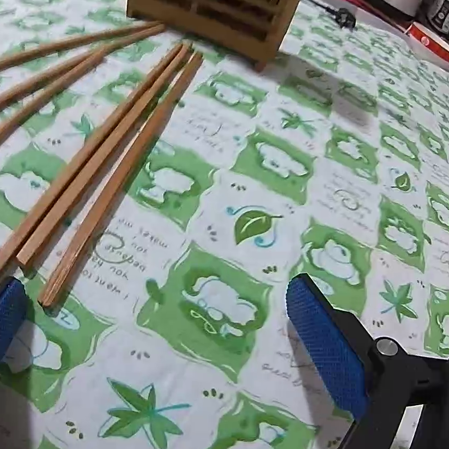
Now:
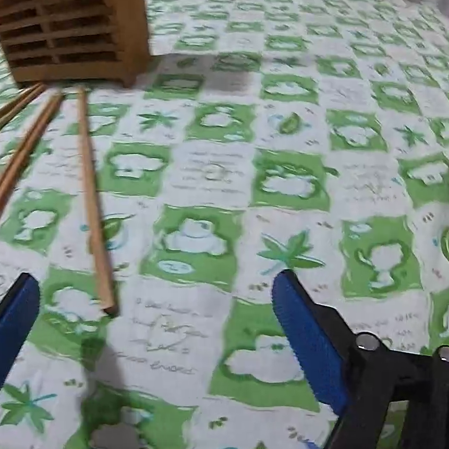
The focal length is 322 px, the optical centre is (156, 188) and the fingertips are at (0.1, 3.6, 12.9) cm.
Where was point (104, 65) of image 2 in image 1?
[243, 38]
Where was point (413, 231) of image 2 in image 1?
out of view
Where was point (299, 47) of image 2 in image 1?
[404, 108]
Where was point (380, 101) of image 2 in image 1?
out of view
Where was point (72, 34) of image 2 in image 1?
out of view
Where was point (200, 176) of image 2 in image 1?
[339, 200]
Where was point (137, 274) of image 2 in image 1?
[286, 282]
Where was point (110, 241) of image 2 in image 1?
[259, 237]
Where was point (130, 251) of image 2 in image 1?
[279, 254]
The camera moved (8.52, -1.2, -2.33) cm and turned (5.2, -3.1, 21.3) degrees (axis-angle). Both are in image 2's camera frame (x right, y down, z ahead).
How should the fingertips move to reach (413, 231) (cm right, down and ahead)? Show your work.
Same point in image 1: out of view, so can't triangulate
Depth ≈ 12.5 cm
Right of the camera ≈ 13.2 cm
Down from the camera ≈ 2.2 cm
From the fingertips = (right, down, depth) - fingertips = (13.2, 2.2, 12.5) - (0.1, 3.6, 12.9) = (13.1, -1.4, -0.4) cm
Between the fingers? no
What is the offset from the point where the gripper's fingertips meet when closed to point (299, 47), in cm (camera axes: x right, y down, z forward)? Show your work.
Same point in image 1: (404, 108)
Lens distortion: too large to triangulate
Depth ≈ 27.3 cm
Right of the camera ≈ 14.1 cm
Down from the camera ≈ -14.0 cm
From the fingertips = (right, down, depth) - fingertips = (14.1, -14.0, 27.3) - (0.1, 3.6, 12.9) = (14.0, -17.6, 14.4) cm
Between the fingers? no
